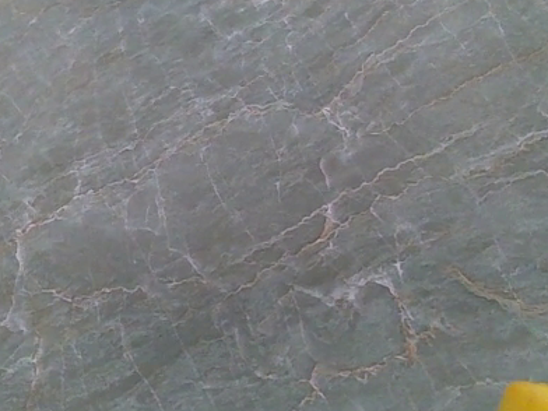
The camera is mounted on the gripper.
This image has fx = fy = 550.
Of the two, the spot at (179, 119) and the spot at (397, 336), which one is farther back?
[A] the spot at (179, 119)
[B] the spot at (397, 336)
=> [A]
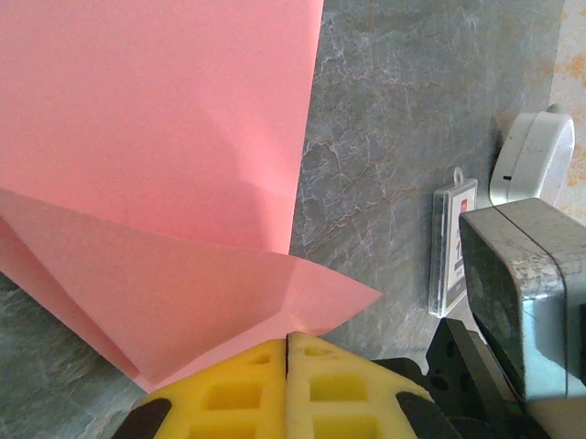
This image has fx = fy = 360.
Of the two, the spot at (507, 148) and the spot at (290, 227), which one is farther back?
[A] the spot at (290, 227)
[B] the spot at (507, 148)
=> [B]
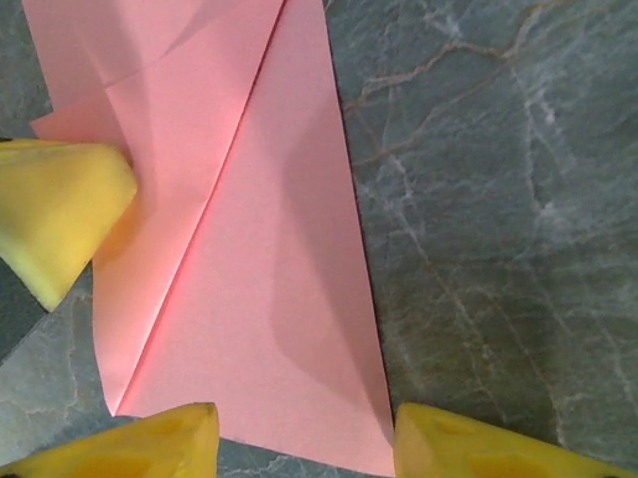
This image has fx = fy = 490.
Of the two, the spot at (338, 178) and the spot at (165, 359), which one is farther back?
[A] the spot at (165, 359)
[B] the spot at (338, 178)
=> [A]
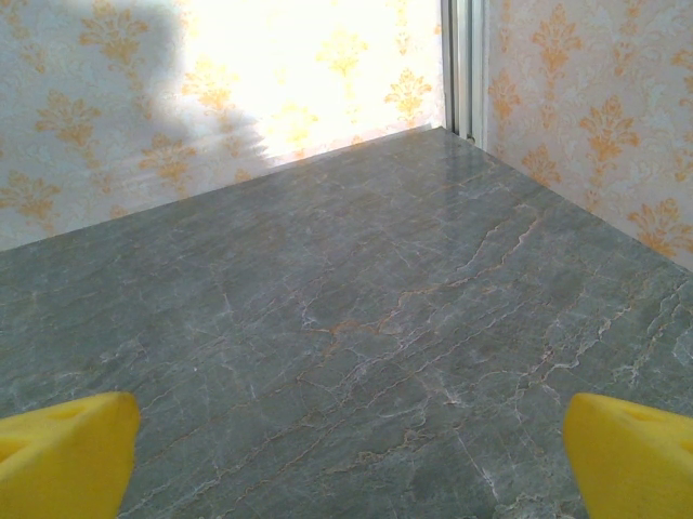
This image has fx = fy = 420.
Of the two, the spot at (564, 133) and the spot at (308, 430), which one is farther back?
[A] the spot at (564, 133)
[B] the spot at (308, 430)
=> [A]
